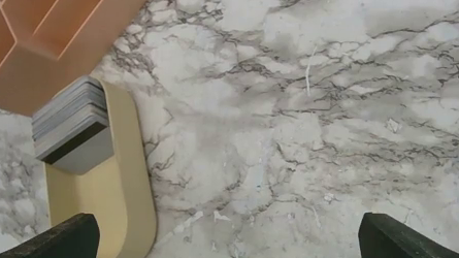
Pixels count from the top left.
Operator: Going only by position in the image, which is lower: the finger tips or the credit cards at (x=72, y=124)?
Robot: the finger tips
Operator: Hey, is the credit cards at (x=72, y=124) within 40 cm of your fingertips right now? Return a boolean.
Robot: true
